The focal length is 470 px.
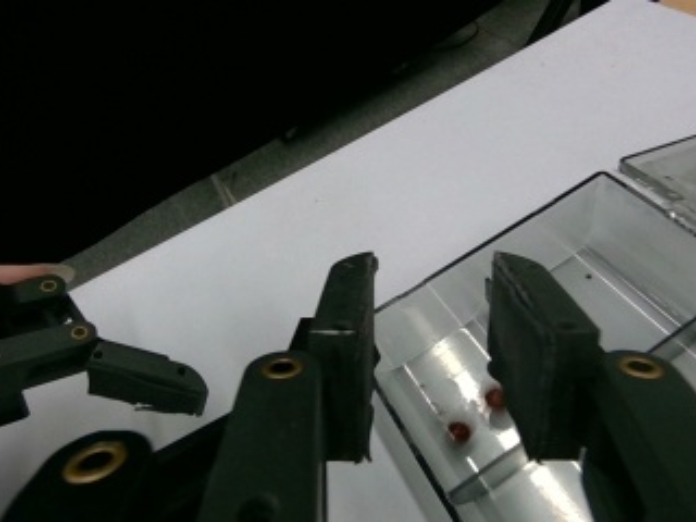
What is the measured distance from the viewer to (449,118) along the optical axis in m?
0.298

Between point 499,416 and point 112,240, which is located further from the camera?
point 112,240

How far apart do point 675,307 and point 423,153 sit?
162 mm

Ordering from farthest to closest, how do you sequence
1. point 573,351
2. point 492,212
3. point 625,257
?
point 492,212, point 625,257, point 573,351

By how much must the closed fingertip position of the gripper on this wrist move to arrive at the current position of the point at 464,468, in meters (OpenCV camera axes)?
(0.023, 0.070, 0.059)

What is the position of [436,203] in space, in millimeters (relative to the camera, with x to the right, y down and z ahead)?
(49, -32, 259)

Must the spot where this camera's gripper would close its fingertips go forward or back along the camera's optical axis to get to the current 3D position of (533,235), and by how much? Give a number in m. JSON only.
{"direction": "forward", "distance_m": 0.073}

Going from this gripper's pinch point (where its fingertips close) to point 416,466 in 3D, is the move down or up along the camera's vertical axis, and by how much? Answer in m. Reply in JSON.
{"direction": "down", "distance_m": 0.072}

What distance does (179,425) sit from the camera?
0.220 metres

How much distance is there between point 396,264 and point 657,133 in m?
0.160

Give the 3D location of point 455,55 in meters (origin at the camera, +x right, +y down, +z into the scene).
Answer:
(0.328, -0.625, 1.408)

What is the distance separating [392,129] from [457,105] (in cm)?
4.6

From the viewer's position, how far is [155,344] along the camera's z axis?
25.5cm

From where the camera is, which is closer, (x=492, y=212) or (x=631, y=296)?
(x=631, y=296)

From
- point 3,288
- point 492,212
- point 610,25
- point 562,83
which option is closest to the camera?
point 3,288

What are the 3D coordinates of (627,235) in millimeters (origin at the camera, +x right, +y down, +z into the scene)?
(115, -10, 184)

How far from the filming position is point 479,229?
0.782 feet

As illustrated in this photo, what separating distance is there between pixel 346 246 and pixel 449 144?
9.2 cm

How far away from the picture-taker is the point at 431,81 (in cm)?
135.9

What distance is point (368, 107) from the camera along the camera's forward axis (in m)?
1.364

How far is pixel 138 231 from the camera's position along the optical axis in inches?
52.18

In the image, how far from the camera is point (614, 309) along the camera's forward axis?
18.6 centimetres

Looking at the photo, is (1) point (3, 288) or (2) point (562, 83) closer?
(1) point (3, 288)

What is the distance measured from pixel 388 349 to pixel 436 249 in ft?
0.231

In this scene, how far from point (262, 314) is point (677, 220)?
18.8 cm

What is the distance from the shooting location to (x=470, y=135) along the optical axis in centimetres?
28.4

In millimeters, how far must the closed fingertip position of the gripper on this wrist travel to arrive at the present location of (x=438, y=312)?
80
